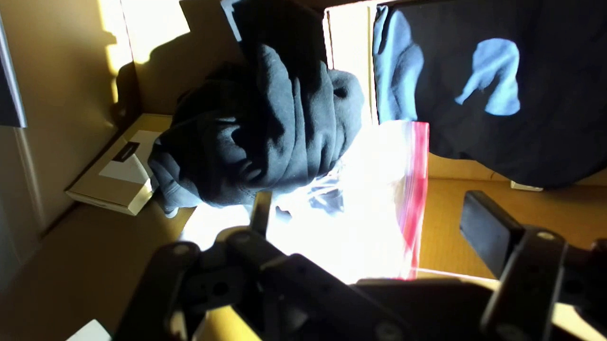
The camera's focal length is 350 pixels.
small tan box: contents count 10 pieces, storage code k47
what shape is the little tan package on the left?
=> it's a flat rectangular box.
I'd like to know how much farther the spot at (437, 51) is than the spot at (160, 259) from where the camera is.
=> About 0.391 m.
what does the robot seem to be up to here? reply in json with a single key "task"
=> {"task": "picking or sorting items out of a cardboard box"}
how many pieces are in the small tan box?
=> the small tan box has 10 pieces in it.
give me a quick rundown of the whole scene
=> a black gripper reaches over a brown, cardboard-looking area holding a few items. there's a crumpled dark cloth, a bright clear bag with a red edge, a small tan box and another black cloth item with a light blue design. strong light washes out part of the view.
